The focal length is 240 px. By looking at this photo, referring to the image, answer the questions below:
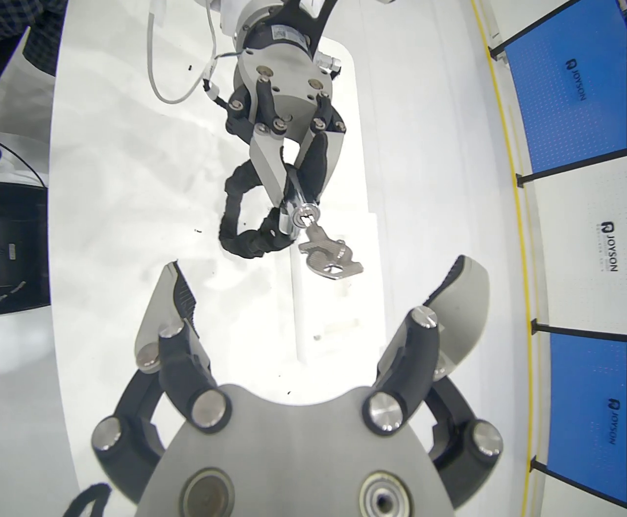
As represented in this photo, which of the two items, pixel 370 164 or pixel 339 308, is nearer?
pixel 339 308

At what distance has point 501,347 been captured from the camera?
73.10 inches

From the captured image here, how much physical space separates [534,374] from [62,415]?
3331mm

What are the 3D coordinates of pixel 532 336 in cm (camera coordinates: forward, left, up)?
(213.0, -224.2, -88.0)

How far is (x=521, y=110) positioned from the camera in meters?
2.164

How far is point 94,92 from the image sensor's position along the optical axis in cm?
35.0

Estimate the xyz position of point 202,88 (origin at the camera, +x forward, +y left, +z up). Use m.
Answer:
(0.425, 0.194, 0.297)

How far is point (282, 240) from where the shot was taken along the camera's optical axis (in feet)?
0.625

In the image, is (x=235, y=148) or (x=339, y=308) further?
(x=339, y=308)

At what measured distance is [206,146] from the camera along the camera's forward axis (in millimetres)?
426

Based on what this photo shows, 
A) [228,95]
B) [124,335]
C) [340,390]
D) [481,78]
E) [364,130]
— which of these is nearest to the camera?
[124,335]

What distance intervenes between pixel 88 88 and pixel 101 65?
0.047 m

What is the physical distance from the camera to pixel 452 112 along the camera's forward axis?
181.5 cm

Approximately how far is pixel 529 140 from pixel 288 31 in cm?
310.2

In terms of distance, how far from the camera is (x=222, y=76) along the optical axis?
1.446 feet

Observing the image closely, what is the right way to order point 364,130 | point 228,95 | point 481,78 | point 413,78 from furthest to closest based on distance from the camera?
point 481,78 → point 413,78 → point 364,130 → point 228,95

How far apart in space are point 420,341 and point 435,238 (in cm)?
173.8

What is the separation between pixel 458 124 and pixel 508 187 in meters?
0.886

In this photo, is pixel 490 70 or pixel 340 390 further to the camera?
pixel 490 70

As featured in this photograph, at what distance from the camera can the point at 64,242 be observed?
0.331 meters

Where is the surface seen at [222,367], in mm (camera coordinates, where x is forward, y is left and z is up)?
(412, 151, -215)

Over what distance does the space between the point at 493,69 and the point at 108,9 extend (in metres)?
3.383

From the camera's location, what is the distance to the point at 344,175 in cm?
55.6
